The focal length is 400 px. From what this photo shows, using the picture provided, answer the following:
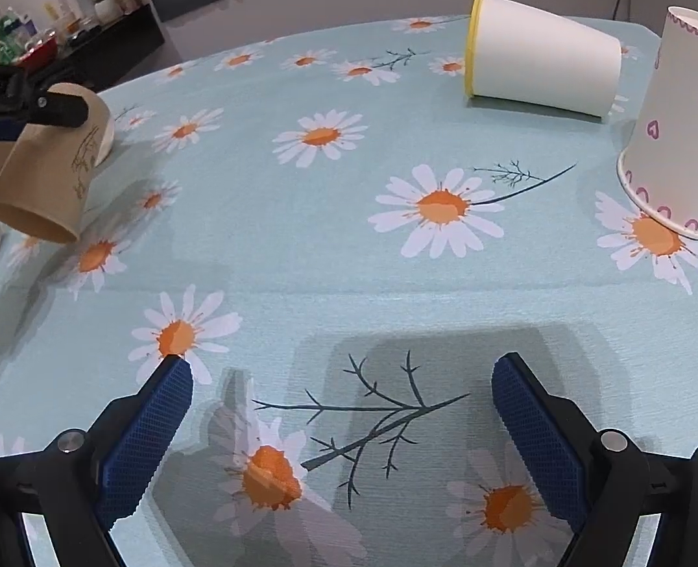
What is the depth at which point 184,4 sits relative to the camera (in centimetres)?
80.1

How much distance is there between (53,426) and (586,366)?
0.224 m

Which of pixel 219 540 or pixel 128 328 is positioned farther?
pixel 128 328

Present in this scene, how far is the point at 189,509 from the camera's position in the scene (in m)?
0.114

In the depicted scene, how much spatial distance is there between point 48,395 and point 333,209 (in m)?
0.175

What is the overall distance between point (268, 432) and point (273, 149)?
17.5 cm

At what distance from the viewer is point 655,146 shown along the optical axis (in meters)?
0.132

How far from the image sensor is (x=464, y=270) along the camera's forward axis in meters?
0.154

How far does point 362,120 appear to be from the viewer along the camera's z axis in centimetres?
23.9

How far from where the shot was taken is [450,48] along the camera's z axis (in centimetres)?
29.5

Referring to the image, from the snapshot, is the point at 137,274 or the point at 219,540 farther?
the point at 137,274

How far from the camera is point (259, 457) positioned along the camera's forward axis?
0.405 ft

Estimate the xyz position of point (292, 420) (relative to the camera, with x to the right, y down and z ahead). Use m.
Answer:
(-0.019, 0.047, 0.130)

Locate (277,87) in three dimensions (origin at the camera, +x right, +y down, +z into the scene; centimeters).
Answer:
(-6.0, -16.3, 30.1)

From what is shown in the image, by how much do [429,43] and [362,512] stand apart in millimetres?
356

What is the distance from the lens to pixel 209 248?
0.192 meters

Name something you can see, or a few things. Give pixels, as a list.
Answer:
- heart-print cup (694, 122)

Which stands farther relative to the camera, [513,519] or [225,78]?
[225,78]
